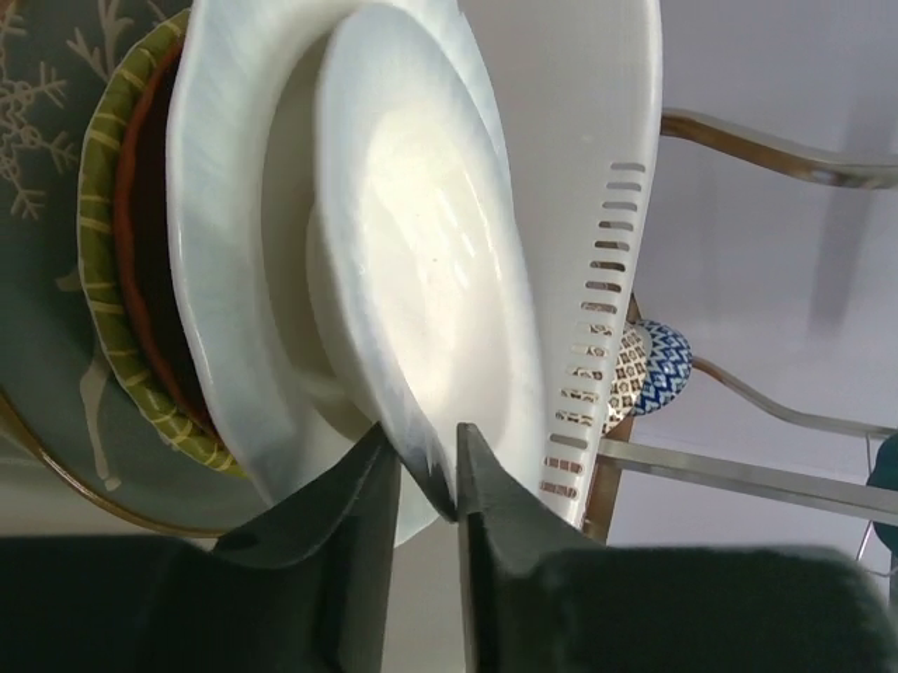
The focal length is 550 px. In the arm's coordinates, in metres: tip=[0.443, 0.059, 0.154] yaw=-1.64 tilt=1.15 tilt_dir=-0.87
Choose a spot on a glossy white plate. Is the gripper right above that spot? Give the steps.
Glossy white plate: pixel (423, 302)
Going straight down, the gripper lands at: (388, 423)
Offset right in the image ≈ 0.034 m
Offset up in the image ≈ 0.031 m
Image right, in the arm's axes = (cos(yaw), sin(yaw)) = (cos(-1.64), sin(-1.64)) = (-0.069, -0.998)
Image up, in the arm's axes = (-sin(yaw), cos(yaw)) = (0.998, -0.069)
Move = offset right * image right + offset up * image up = 0.034 * (-0.069, -0.998) + 0.031 * (0.998, -0.069) = (0.029, -0.036) m
Goal = tip + move = (0.443, 0.059) + (0.029, -0.036) = (0.472, 0.023) m
Length of the move = sqrt(0.029^2 + (-0.036)^2) = 0.046 m
Lined up (within 0.02 m)? 0.046 >= 0.02, so no
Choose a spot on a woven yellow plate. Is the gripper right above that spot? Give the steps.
Woven yellow plate: pixel (107, 126)
Going straight down, the gripper lands at: (388, 423)
Offset right in the image ≈ -0.040 m
Offset up in the image ≈ 0.080 m
Image right, in the arm's axes = (cos(yaw), sin(yaw)) = (cos(-1.64), sin(-1.64)) = (-0.069, -0.998)
Image up, in the arm's axes = (-sin(yaw), cos(yaw)) = (0.998, -0.069)
Move = offset right * image right + offset up * image up = -0.040 * (-0.069, -0.998) + 0.080 * (0.998, -0.069) = (0.083, 0.034) m
Goal = tip + move = (0.443, 0.059) + (0.083, 0.034) = (0.526, 0.093) m
Length of the move = sqrt(0.083^2 + 0.034^2) = 0.090 m
Lined up (within 0.02 m)? 0.090 >= 0.02, so no
